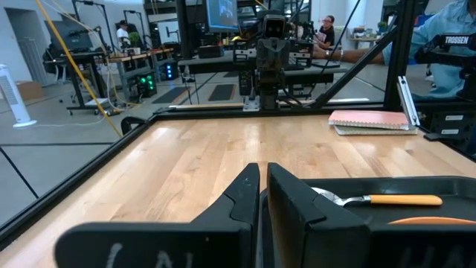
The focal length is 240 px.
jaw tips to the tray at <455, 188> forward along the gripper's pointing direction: 21.0 cm.
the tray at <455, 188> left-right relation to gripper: Right.
